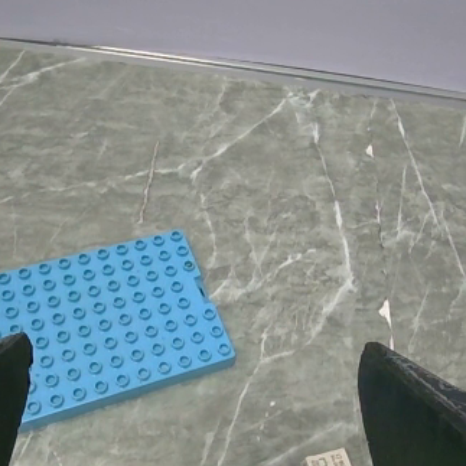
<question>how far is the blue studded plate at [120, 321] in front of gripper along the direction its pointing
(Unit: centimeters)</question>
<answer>About 17.4cm.</answer>
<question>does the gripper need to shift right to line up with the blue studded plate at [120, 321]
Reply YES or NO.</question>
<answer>NO.</answer>
